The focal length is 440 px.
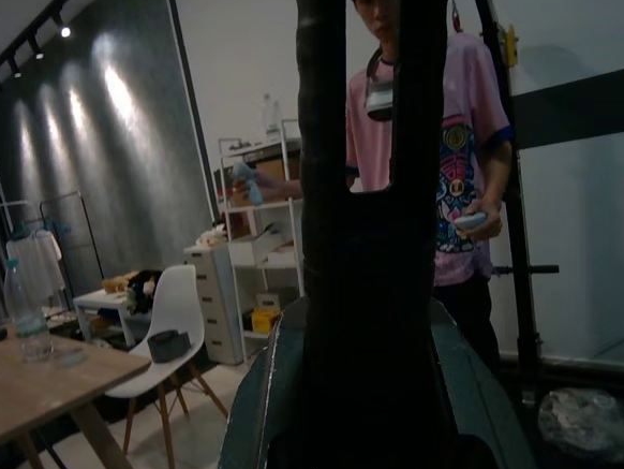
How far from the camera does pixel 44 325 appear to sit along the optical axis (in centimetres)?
124.0

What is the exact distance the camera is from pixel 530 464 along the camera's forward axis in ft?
0.20

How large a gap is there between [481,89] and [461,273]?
462mm

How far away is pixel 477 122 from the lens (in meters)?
1.08

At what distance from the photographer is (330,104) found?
67mm

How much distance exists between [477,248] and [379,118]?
0.44m

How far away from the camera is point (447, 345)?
0.08m

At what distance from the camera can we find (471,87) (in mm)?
1066

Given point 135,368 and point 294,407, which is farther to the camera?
point 135,368

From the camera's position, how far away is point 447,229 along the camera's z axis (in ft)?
3.56

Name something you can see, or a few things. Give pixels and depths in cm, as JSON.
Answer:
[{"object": "pink T-shirt", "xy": [454, 140], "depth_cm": 107.0}]

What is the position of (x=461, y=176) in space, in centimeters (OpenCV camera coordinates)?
(37.3, -14.4, 106.8)

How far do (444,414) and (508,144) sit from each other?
1.14 metres

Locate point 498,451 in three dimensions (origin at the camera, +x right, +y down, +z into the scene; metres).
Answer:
(0.027, 0.031, 0.061)

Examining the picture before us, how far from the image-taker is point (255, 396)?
6.9 centimetres

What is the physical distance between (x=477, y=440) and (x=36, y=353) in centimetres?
141.6
